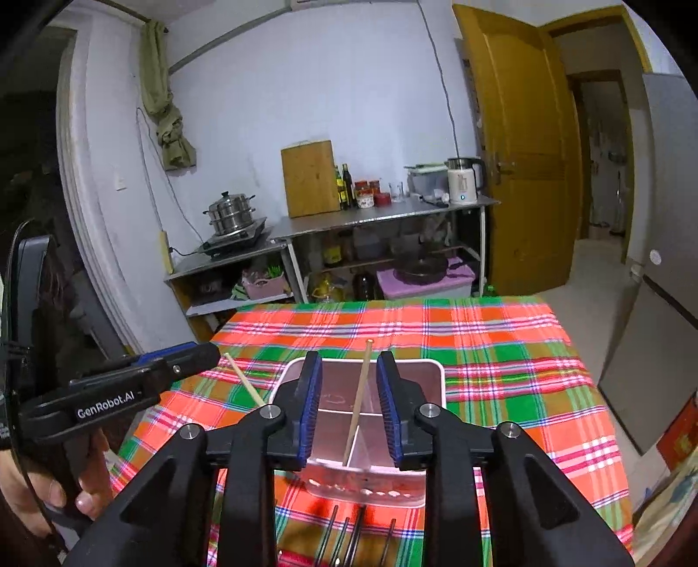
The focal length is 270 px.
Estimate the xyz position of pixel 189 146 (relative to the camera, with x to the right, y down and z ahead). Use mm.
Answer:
(-1017, -948, 1334)

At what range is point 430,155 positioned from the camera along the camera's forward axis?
1.49m

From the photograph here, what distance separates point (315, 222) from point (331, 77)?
0.95 m

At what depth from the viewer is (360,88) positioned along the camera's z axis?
128.9cm

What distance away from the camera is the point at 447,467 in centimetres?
5.4

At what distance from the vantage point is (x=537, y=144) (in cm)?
112.8

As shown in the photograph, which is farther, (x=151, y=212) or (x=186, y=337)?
(x=186, y=337)

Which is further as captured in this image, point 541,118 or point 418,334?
point 541,118

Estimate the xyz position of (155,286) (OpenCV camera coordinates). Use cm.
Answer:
(-101.7, -3.5, 117.0)

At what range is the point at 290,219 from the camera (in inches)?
61.34

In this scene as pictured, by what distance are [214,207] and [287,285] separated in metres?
0.59

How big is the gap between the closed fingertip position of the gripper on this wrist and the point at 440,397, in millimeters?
110

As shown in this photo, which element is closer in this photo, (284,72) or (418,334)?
(418,334)

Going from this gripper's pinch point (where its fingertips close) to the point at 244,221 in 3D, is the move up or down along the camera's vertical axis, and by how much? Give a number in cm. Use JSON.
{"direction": "up", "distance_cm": 42.5}

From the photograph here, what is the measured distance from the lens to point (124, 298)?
3.177 feet

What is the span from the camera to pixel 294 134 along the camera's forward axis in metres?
1.42

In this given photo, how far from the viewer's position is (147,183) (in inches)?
43.27

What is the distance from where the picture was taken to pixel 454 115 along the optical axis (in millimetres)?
1365

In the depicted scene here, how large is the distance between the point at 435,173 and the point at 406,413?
1521 millimetres

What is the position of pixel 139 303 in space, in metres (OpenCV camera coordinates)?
(-1.040, 0.054, 1.056)

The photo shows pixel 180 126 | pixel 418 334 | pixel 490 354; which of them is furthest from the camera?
pixel 180 126

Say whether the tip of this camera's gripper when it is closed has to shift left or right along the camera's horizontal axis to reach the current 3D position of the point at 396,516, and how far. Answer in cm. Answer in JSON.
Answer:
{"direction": "right", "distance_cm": 5.2}

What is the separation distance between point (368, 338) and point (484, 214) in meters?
1.13

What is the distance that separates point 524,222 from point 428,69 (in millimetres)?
1153

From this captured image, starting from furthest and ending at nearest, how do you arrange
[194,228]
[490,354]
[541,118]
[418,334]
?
[194,228]
[541,118]
[418,334]
[490,354]

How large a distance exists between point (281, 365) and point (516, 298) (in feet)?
1.67

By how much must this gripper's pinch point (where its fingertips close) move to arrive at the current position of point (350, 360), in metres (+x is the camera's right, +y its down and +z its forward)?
(0.002, 0.027, 0.120)
